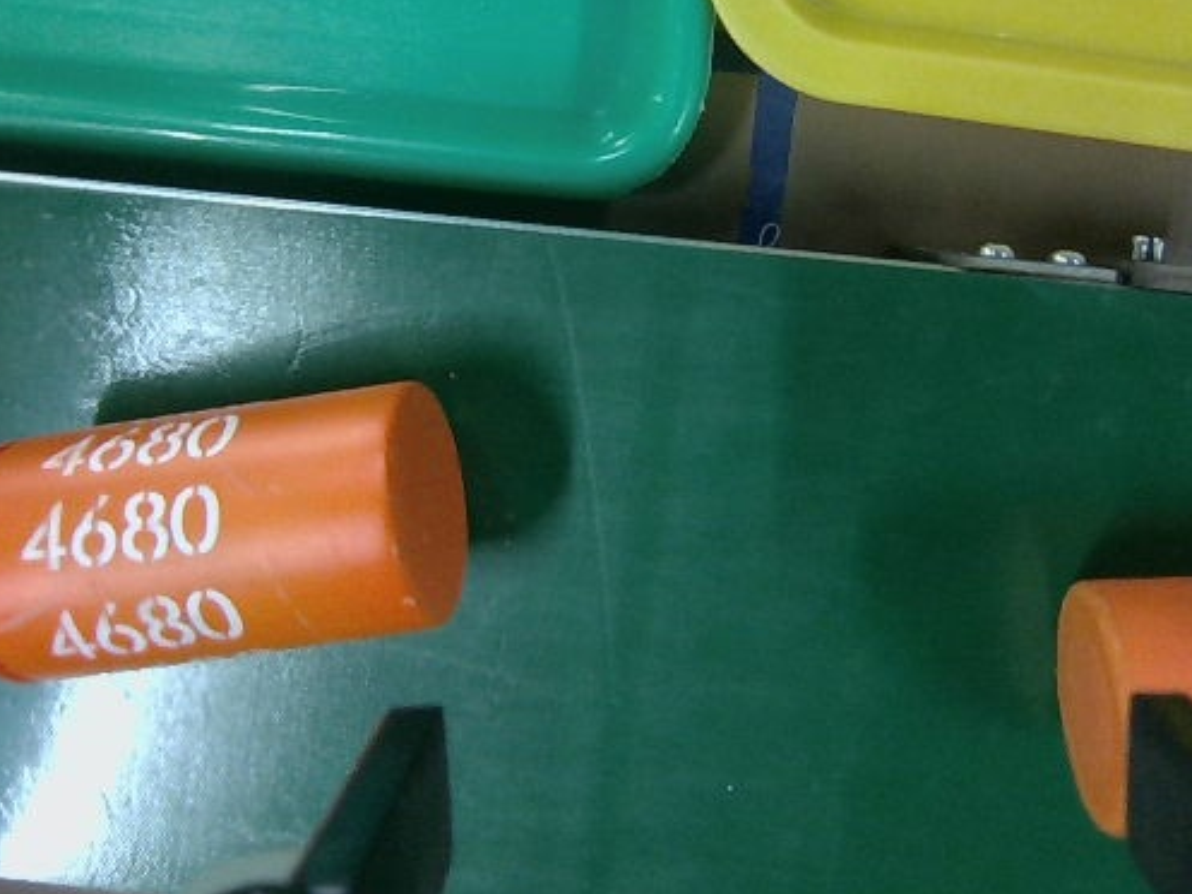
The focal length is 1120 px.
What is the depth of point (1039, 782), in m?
0.23
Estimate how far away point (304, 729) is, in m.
0.23
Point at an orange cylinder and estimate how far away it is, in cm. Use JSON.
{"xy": [299, 520], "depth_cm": 19.1}
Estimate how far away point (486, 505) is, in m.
0.23
